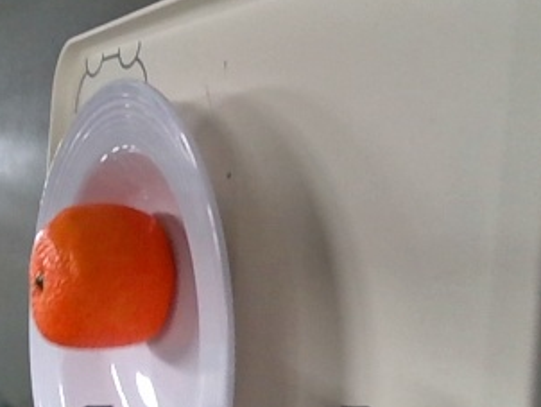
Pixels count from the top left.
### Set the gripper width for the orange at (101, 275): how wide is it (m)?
Approximately 0.062 m

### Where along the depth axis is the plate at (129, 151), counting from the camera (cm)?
Approximately 30.6 cm

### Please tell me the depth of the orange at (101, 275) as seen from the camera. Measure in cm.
Approximately 29.3 cm

